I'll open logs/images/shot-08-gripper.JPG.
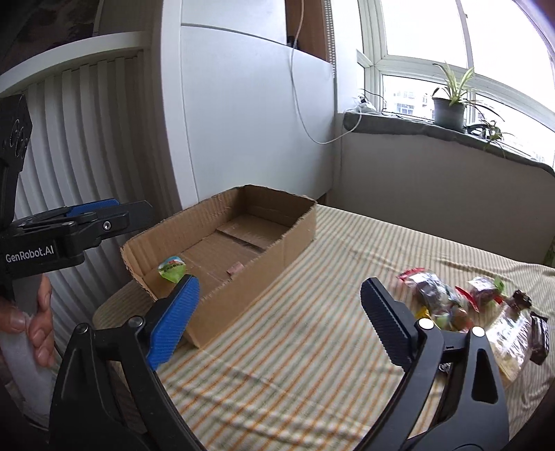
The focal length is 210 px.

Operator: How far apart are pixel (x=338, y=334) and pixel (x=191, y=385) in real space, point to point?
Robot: 15.5cm
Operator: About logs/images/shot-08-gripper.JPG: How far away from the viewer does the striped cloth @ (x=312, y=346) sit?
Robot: 18.2cm
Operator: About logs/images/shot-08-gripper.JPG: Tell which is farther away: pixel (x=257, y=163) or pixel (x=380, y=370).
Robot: pixel (x=257, y=163)
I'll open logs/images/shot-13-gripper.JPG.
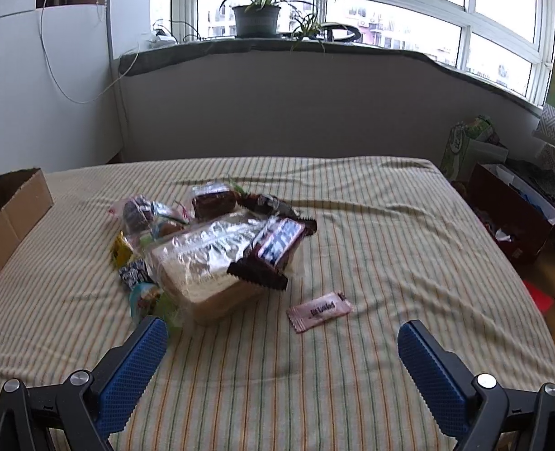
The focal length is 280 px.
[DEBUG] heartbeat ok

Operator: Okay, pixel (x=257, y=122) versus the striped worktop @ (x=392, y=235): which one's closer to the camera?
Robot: the striped worktop @ (x=392, y=235)
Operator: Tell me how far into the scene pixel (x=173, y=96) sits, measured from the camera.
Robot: 73.8cm
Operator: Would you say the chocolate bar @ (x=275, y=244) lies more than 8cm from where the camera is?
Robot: yes
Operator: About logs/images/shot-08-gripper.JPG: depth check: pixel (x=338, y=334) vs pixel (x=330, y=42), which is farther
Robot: pixel (x=330, y=42)
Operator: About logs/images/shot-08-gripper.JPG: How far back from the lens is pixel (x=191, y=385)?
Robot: 14.1cm
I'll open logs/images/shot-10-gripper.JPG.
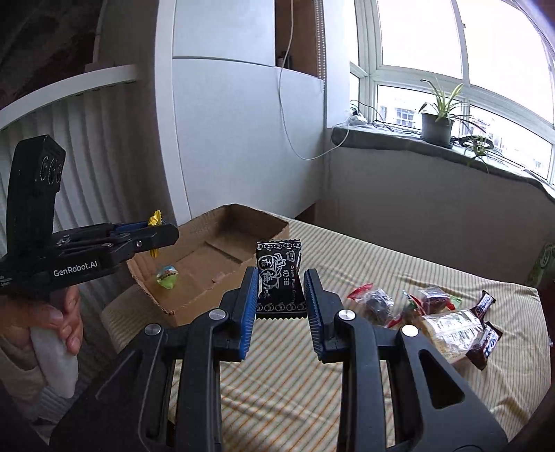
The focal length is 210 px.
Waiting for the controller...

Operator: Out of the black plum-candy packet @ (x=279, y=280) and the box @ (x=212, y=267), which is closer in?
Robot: the black plum-candy packet
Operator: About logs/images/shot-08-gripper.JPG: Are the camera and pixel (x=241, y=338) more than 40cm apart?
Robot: no
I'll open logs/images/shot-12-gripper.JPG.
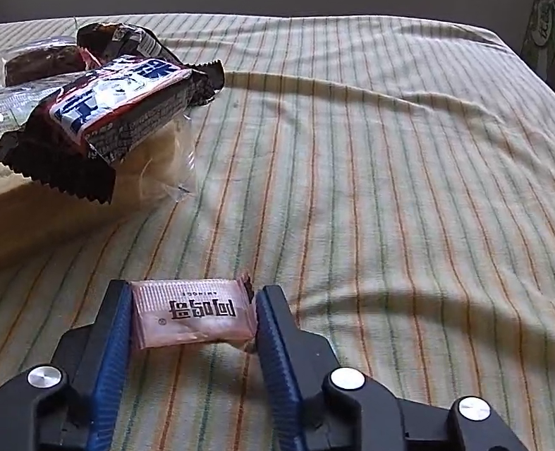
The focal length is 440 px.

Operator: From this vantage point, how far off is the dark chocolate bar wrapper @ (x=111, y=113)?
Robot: 10.8cm
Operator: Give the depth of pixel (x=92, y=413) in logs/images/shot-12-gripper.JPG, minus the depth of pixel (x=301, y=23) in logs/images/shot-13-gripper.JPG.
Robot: -51.8cm
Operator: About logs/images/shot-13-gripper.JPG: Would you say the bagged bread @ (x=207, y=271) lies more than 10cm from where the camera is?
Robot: yes
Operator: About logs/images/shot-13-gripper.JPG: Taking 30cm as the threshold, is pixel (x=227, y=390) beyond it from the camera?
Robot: no
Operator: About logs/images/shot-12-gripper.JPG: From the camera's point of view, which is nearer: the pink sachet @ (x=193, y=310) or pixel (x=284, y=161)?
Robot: the pink sachet @ (x=193, y=310)
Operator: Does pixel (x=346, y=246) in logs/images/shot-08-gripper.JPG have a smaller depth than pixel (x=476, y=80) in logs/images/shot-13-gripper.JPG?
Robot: yes
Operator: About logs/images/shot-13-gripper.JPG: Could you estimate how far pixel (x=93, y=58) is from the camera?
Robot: 57.4cm
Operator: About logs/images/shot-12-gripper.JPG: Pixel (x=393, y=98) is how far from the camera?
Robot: 23.8cm
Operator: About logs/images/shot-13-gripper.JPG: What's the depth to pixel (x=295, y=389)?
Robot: 16.0cm
